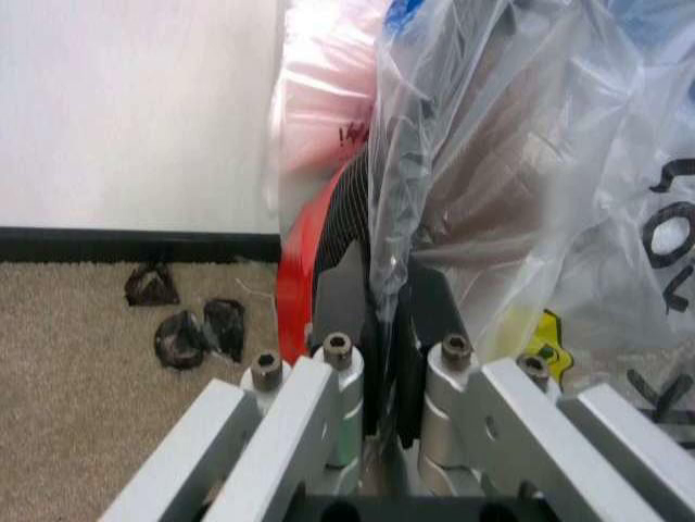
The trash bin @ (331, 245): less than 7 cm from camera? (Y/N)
N
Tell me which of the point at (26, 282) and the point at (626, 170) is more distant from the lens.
point at (26, 282)
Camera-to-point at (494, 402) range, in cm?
7.2
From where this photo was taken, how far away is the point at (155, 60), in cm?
30.8
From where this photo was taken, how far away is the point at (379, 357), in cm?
10.4
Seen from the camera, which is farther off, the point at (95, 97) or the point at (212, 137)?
point at (212, 137)
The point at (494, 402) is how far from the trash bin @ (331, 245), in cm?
8.3
